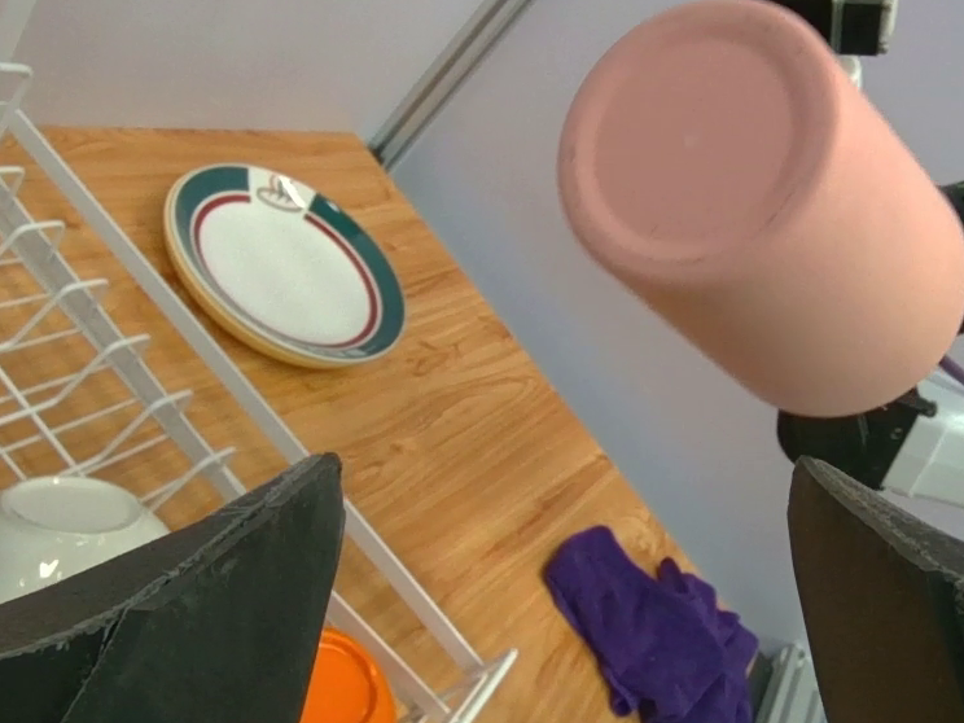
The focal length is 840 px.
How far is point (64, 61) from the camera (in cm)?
57.0
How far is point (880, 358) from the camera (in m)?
0.266
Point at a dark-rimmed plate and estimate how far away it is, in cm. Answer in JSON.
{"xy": [285, 262], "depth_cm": 68.4}
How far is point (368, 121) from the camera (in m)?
0.928
